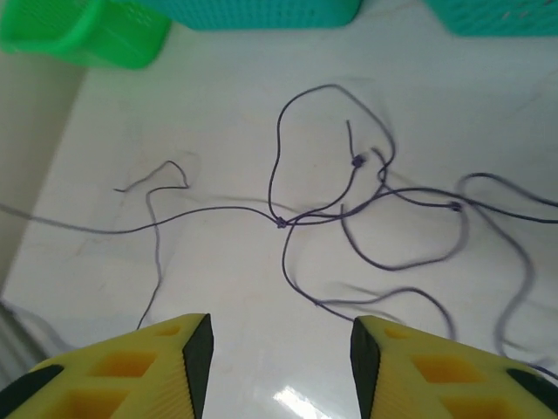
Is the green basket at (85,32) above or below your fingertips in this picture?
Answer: Above
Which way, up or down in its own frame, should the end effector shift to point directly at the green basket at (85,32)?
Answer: Up
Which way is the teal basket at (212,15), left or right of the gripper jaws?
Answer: Left
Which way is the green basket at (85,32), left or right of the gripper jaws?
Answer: Left
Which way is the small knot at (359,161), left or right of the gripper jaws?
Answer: Right
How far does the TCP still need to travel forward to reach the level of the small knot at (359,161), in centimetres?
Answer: 16.7 cm
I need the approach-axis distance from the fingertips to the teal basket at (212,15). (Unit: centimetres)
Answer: 28.1 cm
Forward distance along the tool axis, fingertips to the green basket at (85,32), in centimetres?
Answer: 29.2 cm
